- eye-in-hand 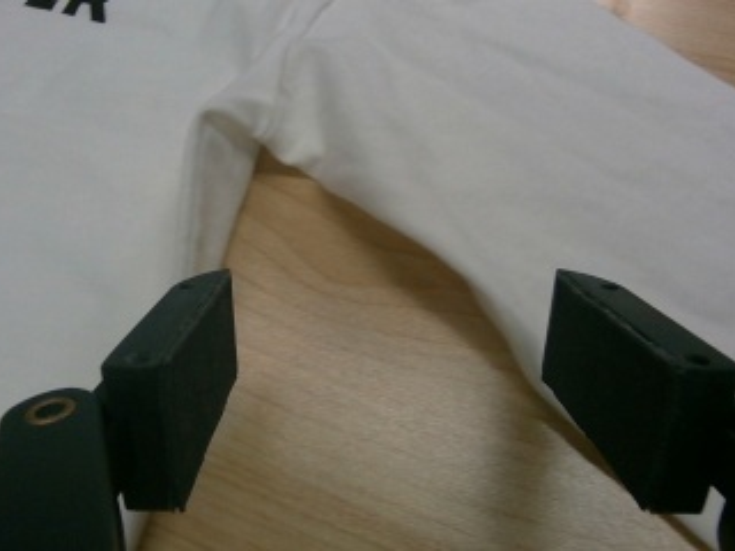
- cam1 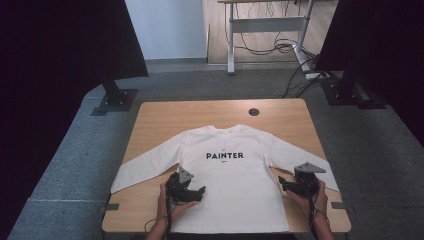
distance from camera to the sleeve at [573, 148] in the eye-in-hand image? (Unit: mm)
That's 154 mm.
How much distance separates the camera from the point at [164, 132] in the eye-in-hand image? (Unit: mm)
Looks like 155 mm.
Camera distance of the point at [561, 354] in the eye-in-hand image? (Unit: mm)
About 89 mm from the camera.
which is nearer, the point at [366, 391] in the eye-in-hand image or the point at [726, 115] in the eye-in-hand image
That's the point at [366, 391] in the eye-in-hand image.
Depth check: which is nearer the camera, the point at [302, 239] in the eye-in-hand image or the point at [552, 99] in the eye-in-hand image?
The point at [302, 239] in the eye-in-hand image, I think.
